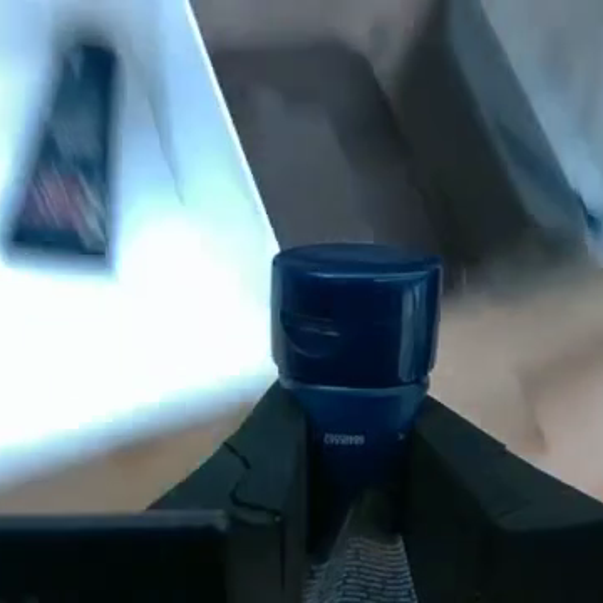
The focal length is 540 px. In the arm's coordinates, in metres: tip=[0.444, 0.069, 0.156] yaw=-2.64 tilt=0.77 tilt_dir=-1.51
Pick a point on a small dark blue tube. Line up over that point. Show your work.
Small dark blue tube: at (354, 319)
Going straight down, the gripper lands at: (348, 400)
Error right in the picture ~ -0.015 m
Error up in the picture ~ 0.007 m
Picture right, in the arm's axes = (cos(yaw), sin(yaw)) = (cos(-2.64), sin(-2.64)) = (-0.877, -0.481)
Picture up, in the arm's axes = (-sin(yaw), cos(yaw)) = (0.481, -0.877)
Move = error right * picture right + error up * picture up = -0.015 * (-0.877, -0.481) + 0.007 * (0.481, -0.877) = (0.017, 0.001) m
New position = tip + move = (0.444, 0.069) + (0.017, 0.001) = (0.461, 0.070) m
Length of the move = sqrt(0.017**2 + 0.001**2) = 0.017 m
Lined up before moving (within 0.02 m)? 0.017 < 0.02, so yes
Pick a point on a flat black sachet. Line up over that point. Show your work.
Flat black sachet: at (67, 151)
Going straight down, the gripper lands at: (348, 400)
Error right in the picture ~ -0.069 m
Error up in the picture ~ 0.122 m
Picture right, in the arm's axes = (cos(yaw), sin(yaw)) = (cos(-2.64), sin(-2.64)) = (-0.877, -0.481)
Picture up, in the arm's axes = (-sin(yaw), cos(yaw)) = (0.481, -0.877)
Move = error right * picture right + error up * picture up = -0.069 * (-0.877, -0.481) + 0.122 * (0.481, -0.877) = (0.119, -0.074) m
New position = tip + move = (0.444, 0.069) + (0.119, -0.074) = (0.563, -0.005) m
Length of the move = sqrt(0.119**2 + (-0.074)**2) = 0.140 m
Lined up before moving (within 0.02 m)? 0.140 >= 0.02, so no
